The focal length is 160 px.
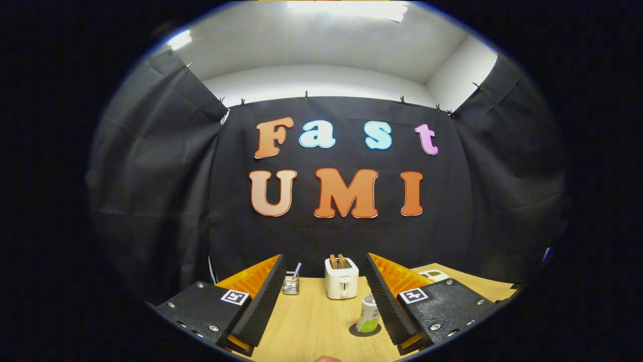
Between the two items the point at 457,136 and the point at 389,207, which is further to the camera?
the point at 457,136

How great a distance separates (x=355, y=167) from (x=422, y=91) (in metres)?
2.18

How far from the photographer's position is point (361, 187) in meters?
0.86

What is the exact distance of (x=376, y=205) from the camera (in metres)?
0.85

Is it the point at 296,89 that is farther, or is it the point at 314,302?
the point at 296,89

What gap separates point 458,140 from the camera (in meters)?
1.01

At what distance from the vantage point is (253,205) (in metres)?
0.85

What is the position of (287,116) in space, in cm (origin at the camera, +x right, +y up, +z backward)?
(-26.5, 56.1, -102.4)

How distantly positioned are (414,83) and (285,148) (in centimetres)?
242.5

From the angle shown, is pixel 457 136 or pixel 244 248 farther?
pixel 457 136

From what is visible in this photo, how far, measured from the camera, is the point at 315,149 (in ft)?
3.06

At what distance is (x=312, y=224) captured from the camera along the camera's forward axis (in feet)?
2.71

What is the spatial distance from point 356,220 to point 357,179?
0.823 feet

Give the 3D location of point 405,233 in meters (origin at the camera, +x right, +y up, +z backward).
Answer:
(0.451, -0.299, -0.822)

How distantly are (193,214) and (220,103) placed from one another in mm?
1002

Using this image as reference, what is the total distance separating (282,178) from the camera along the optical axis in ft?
2.90

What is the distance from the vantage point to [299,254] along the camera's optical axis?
2.608 feet
